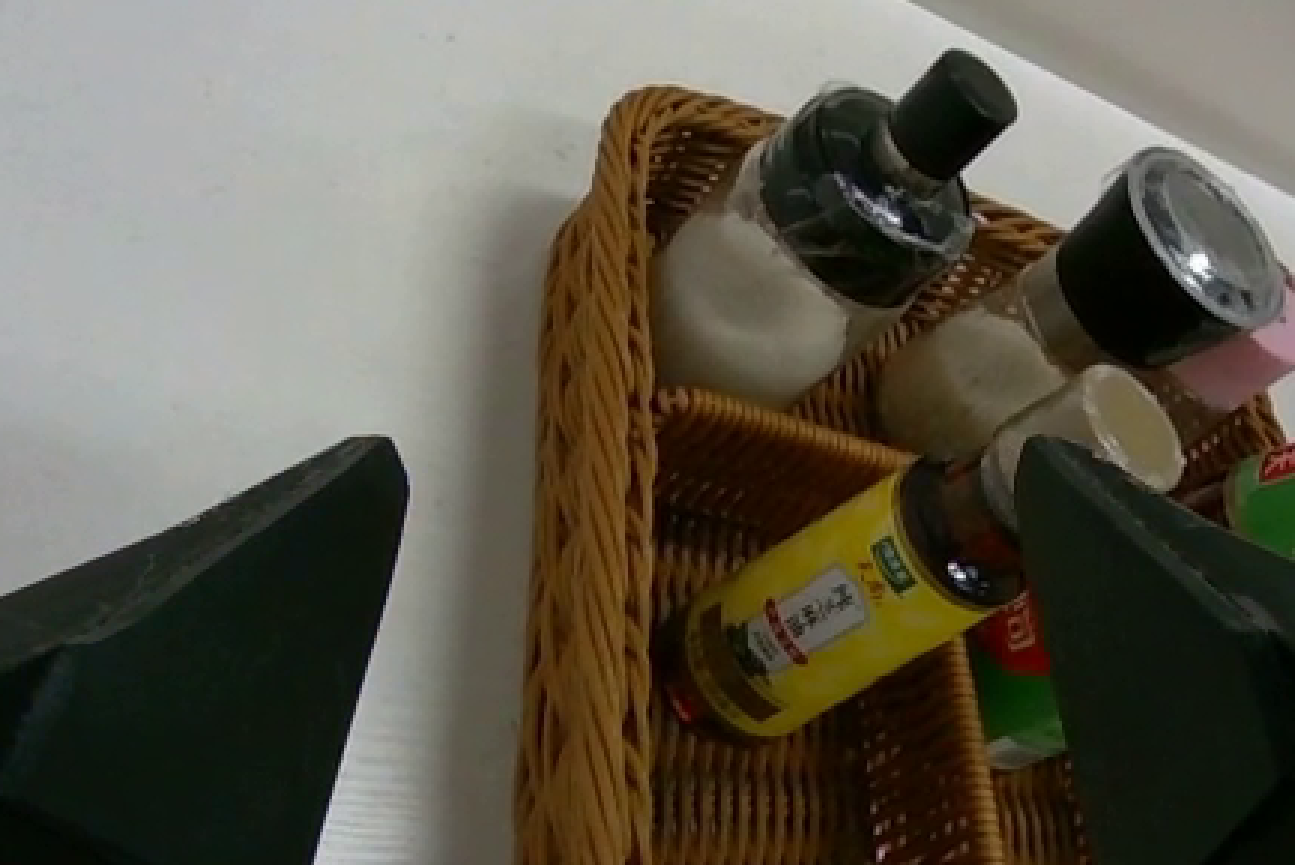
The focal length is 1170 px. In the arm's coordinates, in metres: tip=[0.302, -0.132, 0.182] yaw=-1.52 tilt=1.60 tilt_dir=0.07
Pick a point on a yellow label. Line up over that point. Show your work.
Yellow label: at (838, 603)
Spot straight below the gripper: (315, 841)
Offset right in the image ≈ 0.084 m
Offset up in the image ≈ 0.043 m
Image right, in the arm's axes = (cos(yaw), sin(yaw)) = (cos(-1.52), sin(-1.52)) = (0.051, -0.999)
Image up, in the arm's axes = (-sin(yaw), cos(yaw)) = (0.999, 0.051)
Move = offset right × image right + offset up × image up = 0.084 × (0.051, -0.999) + 0.043 × (0.999, 0.051) = (0.047, -0.082) m
Target = tip + move = (0.302, -0.132) + (0.047, -0.082) = (0.349, -0.214) m
Length of the move = √(0.047² + (-0.082)²) = 0.095 m
Lined up already (within 0.02 m)? 0.095 ≥ 0.02, so no
